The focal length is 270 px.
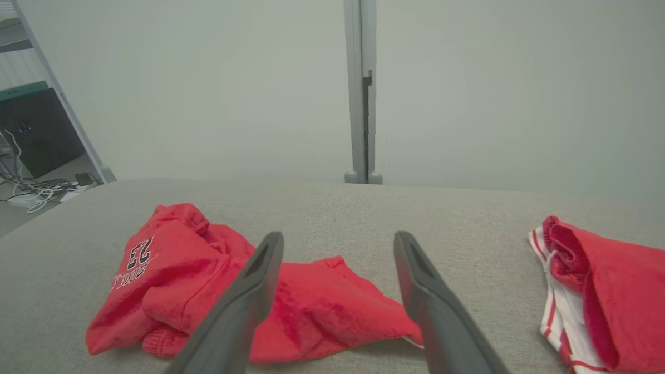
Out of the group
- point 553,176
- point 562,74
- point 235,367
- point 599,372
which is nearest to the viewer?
point 235,367

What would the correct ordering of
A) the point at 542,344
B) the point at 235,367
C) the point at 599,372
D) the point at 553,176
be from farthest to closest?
the point at 553,176
the point at 542,344
the point at 599,372
the point at 235,367

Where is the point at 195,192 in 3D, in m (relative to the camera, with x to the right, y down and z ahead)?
(-0.248, 0.011, 0.495)

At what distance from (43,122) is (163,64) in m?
1.77

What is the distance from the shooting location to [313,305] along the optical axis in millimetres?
192

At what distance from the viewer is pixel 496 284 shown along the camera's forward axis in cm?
25.8

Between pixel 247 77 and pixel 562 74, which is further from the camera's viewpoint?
pixel 247 77

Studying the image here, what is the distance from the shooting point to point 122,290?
0.736 feet

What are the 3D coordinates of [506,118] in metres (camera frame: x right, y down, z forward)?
(0.403, -0.159, 0.649)

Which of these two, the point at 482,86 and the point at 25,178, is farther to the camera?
the point at 25,178

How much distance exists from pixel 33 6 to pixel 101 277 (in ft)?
3.31

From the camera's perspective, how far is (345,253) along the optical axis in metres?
0.31

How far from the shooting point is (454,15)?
1.925 feet

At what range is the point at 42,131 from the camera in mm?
1793

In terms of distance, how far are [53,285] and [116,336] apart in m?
0.19

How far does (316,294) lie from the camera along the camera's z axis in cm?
19.8

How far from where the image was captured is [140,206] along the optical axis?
1.530 feet

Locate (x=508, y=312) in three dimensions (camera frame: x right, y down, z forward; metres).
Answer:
(0.155, 0.111, 0.230)

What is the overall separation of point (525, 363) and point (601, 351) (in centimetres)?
5.3

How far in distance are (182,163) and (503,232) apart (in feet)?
3.22

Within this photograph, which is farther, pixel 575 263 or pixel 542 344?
pixel 575 263

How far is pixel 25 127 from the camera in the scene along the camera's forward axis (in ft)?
5.54

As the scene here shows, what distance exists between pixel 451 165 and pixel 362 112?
0.897ft
